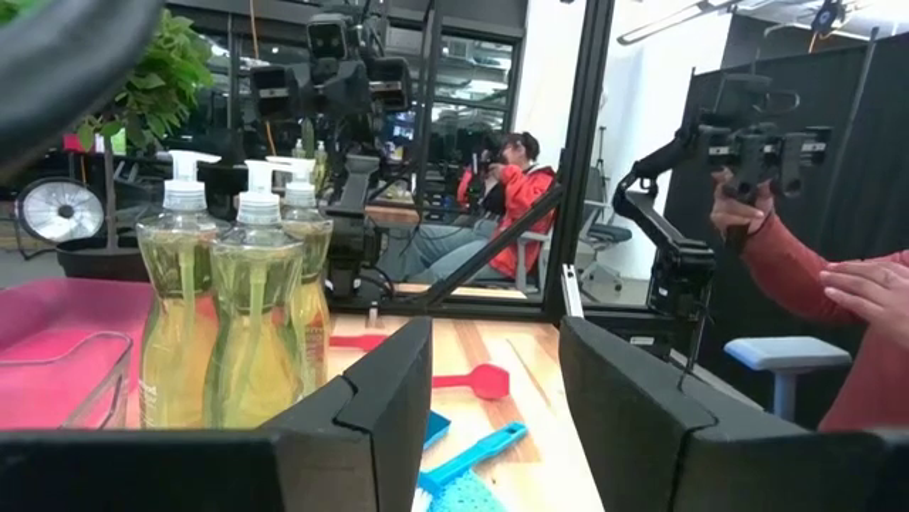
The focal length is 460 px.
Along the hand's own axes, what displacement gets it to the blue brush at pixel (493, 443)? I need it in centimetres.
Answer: Shift 2.2 cm to the right, 24.9 cm down and 24.7 cm forward.
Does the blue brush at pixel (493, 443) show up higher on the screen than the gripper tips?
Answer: No.
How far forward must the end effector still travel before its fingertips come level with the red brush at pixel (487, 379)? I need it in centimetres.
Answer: 35.1 cm along the approach axis.
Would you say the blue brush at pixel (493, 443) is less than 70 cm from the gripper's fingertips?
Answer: yes
